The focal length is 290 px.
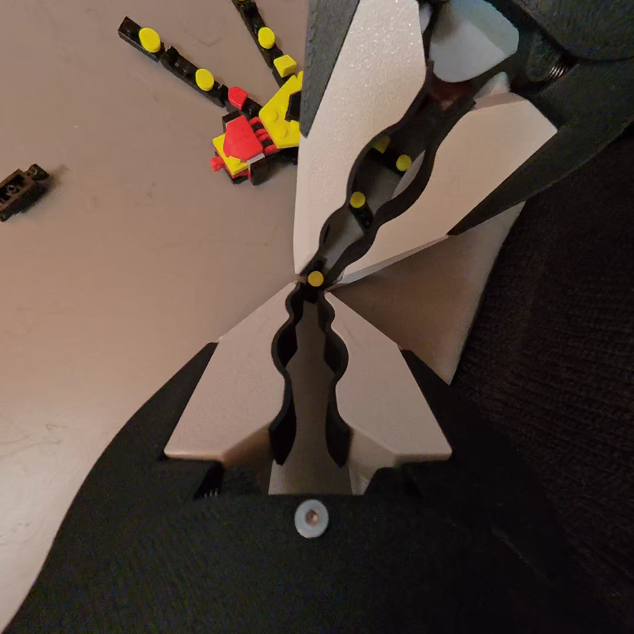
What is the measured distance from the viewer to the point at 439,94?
11.9 centimetres

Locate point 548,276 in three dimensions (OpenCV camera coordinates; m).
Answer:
(0.135, -0.024, 0.170)

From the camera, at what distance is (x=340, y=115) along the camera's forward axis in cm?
9.2

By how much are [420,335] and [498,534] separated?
0.13 metres

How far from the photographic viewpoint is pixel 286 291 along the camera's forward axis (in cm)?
12.5

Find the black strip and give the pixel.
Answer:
(360, 209)

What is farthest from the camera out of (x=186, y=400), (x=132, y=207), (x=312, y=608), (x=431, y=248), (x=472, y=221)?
(x=431, y=248)

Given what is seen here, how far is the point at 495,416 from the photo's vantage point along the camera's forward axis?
16.2 centimetres

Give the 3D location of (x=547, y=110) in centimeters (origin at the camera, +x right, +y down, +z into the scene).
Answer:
(6.4, -5.7, 8.2)

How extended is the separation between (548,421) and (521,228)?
0.385 feet

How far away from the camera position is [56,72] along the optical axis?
5.06 inches

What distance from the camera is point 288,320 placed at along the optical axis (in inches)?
4.23

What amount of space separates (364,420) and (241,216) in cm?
11.8

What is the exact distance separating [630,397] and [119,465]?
0.20 m

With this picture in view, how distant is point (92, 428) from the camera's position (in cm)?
13.0

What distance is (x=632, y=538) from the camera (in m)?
0.12

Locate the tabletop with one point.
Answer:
(102, 274)

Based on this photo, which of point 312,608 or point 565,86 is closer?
point 312,608

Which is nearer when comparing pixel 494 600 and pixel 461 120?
pixel 494 600
